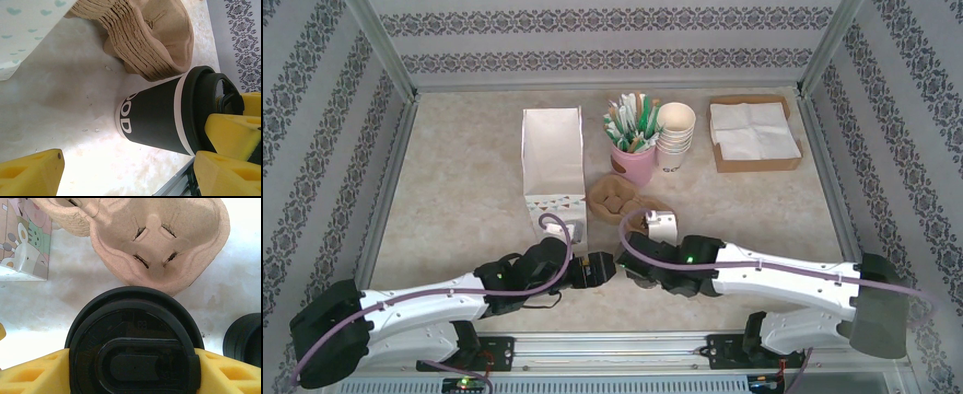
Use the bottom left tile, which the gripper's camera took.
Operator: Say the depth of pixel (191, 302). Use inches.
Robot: I'd say 8.0 in.
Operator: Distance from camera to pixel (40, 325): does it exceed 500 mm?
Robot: Nope
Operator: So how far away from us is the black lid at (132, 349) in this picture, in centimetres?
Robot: Depth: 8.1 cm.
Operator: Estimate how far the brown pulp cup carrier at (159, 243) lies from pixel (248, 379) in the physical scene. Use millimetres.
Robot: Estimated: 143 mm.
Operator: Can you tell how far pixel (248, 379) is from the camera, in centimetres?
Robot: Approximately 6.6 cm.
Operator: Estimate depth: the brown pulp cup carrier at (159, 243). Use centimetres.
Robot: I'd say 17.3 cm.
